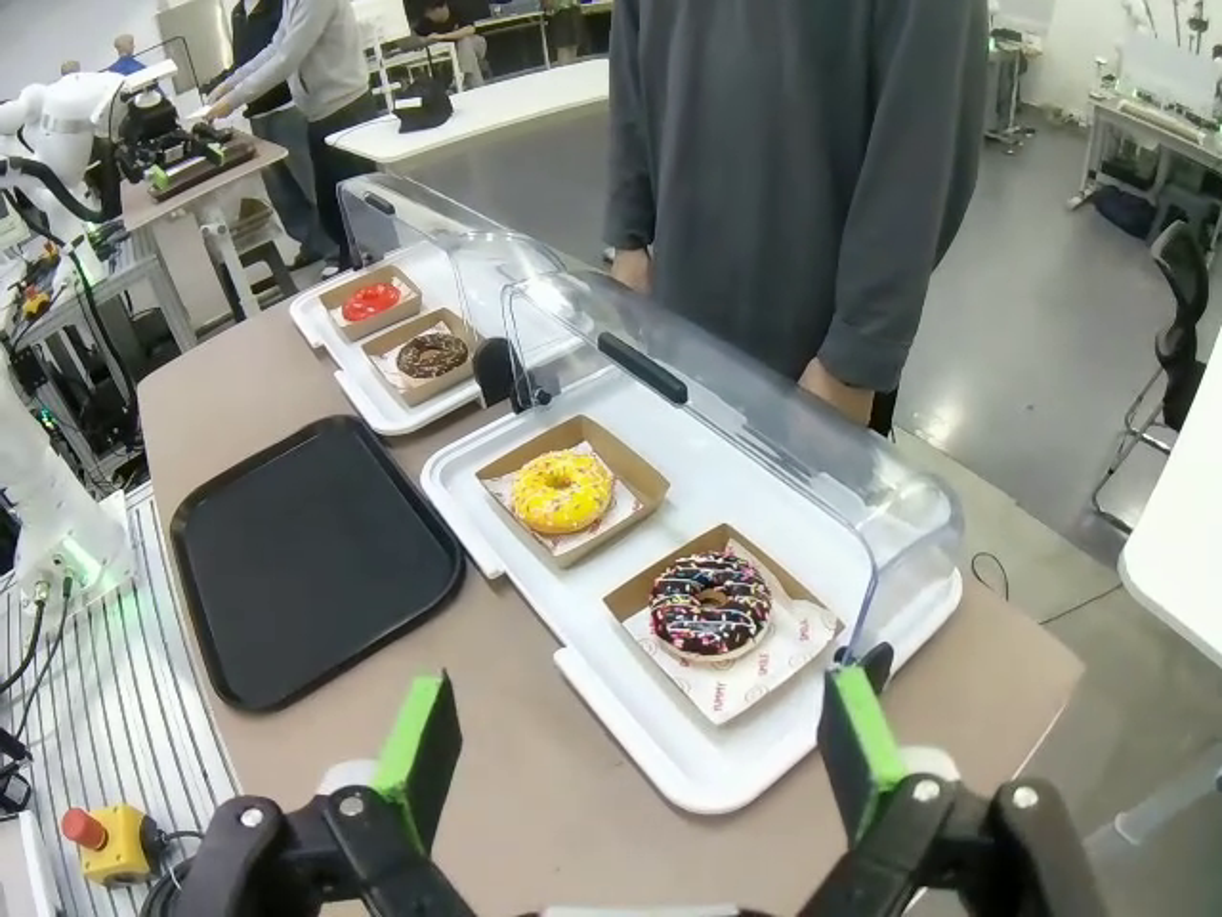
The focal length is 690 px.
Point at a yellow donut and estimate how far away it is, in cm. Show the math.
Location: (564, 493)
Edges: (521, 524), (603, 462)
Size in pixels = sqrt((603 - 521)^2 + (524 - 462)^2) = 103 px
Actual size: about 9.8 cm
Distance from the camera = focal length * actual size / size in pixels = 690 * 9.8 / 103 = 65.7 cm
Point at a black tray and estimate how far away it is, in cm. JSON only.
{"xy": [306, 554], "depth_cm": 63.8}
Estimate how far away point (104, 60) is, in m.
3.467
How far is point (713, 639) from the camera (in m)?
0.486
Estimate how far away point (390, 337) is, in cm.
87.4
